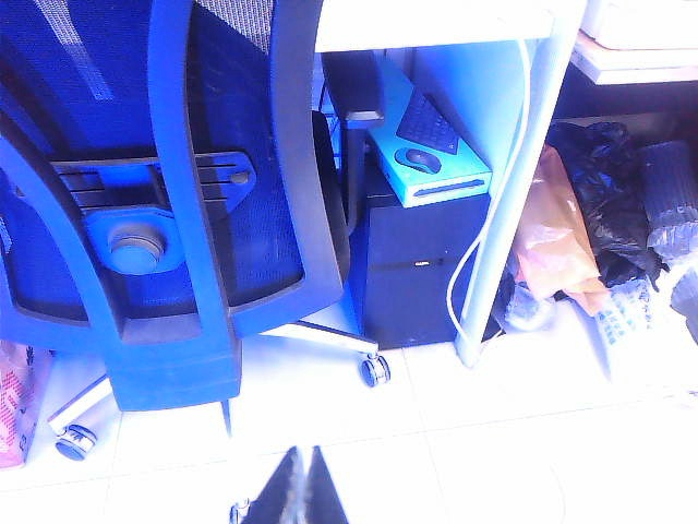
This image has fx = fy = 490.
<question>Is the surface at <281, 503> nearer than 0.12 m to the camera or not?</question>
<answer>yes</answer>
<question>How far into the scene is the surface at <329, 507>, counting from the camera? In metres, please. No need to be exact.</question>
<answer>approx. 0.08 m</answer>
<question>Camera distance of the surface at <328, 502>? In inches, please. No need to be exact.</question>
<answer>approx. 3 in</answer>
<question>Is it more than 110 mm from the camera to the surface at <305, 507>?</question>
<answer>no</answer>
